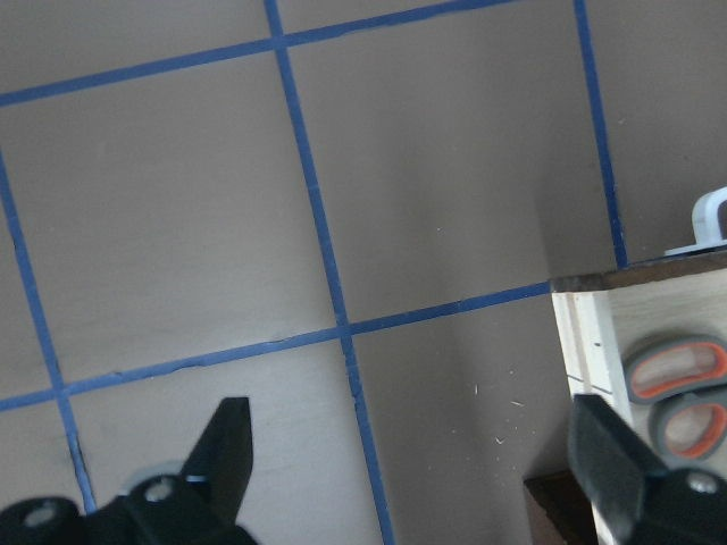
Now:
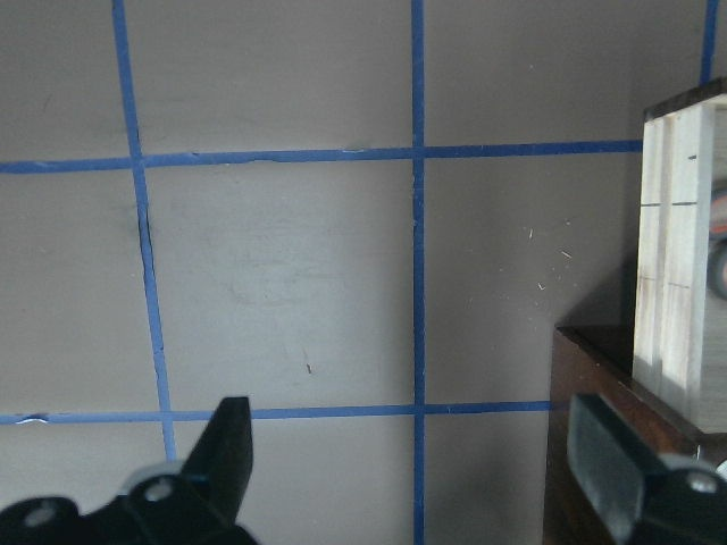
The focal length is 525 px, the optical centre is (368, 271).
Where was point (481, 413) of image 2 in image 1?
out of view
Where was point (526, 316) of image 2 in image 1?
[490, 475]
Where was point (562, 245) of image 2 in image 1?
[511, 395]
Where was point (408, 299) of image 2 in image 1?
[363, 480]
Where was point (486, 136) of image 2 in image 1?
[410, 301]
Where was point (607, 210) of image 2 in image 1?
[548, 352]
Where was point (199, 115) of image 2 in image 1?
[117, 333]
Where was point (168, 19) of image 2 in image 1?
[73, 247]
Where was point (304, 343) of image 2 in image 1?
out of view
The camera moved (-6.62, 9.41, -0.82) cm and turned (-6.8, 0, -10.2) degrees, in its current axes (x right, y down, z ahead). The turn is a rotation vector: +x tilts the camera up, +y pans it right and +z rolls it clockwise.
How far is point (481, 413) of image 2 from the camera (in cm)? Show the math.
In image 1: out of view, so can't triangulate
Depth ≈ 48.8 cm
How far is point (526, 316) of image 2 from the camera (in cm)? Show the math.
In image 1: (490, 475)
Lens distortion: small
Corrected for the turn = (490, 475) rotated by (6.8, 0, 10.2) degrees = (454, 424)
Shift in y = 424 − 316 = 108 px
Pixels from centre = 424 − 271 = 153 px
Depth = (focal length × move down − pixels from centre × move ahead) ÷ shift = (525 × 9.41 − 153 × (-0.82)) ÷ 108 = (4940.25 − (-125.46)) ÷ 108 = 5065.71 ÷ 108 = 46.9 cm
